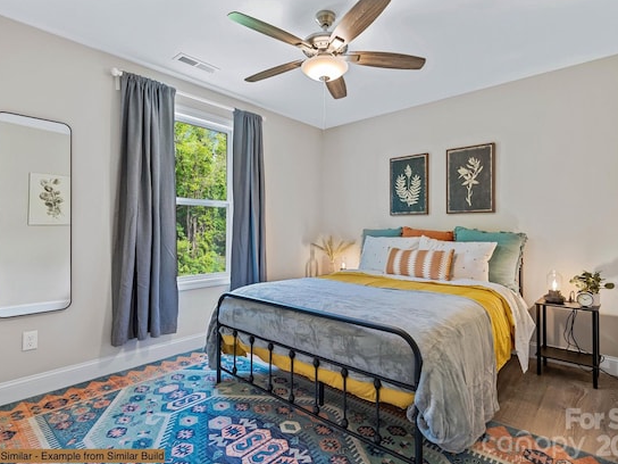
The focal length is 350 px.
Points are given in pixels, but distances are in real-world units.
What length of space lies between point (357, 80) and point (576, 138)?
6.36 feet

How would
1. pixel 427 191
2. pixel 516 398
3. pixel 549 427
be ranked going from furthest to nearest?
pixel 427 191
pixel 516 398
pixel 549 427

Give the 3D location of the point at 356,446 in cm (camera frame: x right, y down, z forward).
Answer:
(25, 112, 182)

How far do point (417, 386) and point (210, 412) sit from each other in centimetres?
135

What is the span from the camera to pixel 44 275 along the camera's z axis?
251 centimetres

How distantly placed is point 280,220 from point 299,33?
84.3 inches

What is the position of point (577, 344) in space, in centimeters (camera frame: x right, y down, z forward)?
(226, 94, 286)

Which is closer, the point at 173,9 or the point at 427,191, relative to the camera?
the point at 173,9

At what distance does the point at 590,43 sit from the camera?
256 cm

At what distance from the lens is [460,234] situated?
10.8 feet

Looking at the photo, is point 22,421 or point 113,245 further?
point 113,245

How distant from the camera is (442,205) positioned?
369 cm

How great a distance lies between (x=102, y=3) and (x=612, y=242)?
405 centimetres

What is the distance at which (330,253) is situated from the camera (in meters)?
4.49

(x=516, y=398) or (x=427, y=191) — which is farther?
(x=427, y=191)

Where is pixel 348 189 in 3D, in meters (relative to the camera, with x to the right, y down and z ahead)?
(0.52, -0.55, 4.54)

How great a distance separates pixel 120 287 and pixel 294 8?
7.83ft

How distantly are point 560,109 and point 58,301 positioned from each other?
14.0 feet

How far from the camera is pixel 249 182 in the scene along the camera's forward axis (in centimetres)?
370

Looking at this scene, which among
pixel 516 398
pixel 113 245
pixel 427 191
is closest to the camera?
pixel 516 398

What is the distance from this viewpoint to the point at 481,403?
1.75 metres

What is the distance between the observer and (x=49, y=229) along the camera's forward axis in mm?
2534

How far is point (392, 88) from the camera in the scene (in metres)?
3.41
